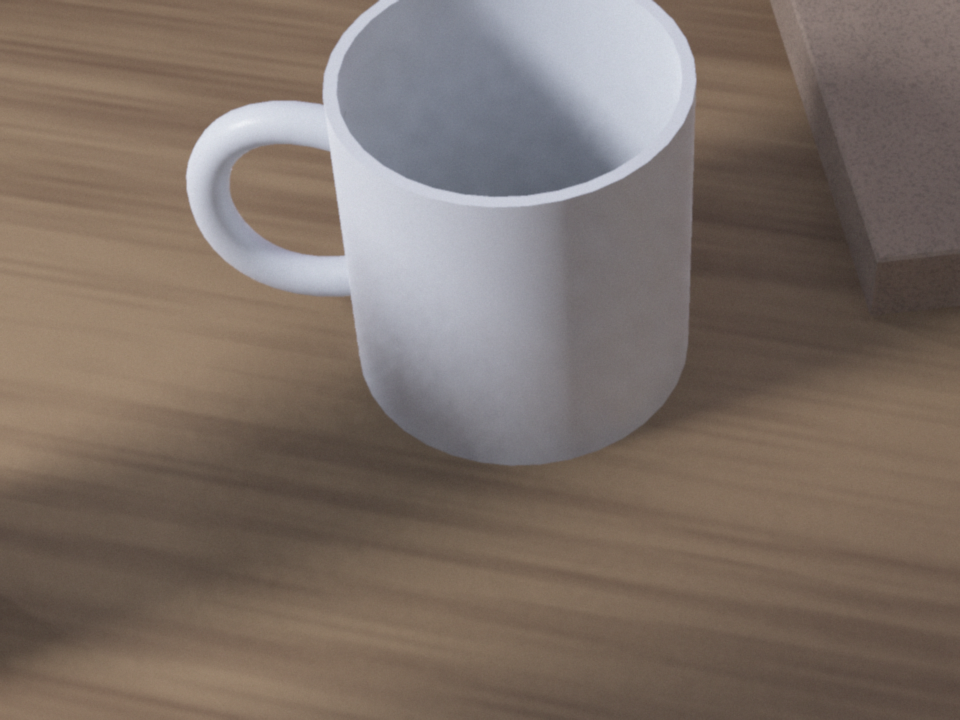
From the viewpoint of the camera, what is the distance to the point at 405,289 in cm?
46.9

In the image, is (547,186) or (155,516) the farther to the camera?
(547,186)

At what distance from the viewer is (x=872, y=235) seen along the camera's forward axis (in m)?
0.518

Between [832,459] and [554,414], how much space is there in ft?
0.221

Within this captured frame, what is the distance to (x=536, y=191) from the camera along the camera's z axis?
54.4 centimetres

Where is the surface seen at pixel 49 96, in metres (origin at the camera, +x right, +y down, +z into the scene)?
(-0.122, -0.075, 0.601)

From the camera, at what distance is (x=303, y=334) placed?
534 millimetres

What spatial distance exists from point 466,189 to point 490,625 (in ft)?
0.405

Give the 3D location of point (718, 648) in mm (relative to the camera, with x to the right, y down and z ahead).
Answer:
(52, 63, 465)

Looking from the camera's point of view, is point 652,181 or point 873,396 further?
point 873,396

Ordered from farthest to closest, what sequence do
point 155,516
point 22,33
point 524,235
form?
point 22,33 > point 155,516 > point 524,235

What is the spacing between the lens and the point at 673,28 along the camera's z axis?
1.557 ft

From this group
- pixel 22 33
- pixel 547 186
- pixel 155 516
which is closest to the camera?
pixel 155 516

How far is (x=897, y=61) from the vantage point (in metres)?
0.561

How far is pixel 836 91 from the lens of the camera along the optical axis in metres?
0.554

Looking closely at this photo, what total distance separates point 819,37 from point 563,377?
146mm

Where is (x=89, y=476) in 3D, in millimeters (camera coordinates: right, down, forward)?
(-93, 28, 507)

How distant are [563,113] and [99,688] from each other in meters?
0.178

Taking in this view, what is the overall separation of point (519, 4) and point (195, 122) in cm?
12.8

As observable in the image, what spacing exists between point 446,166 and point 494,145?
0.52 inches

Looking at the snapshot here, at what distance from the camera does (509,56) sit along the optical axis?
0.511 meters

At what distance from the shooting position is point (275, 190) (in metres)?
0.570
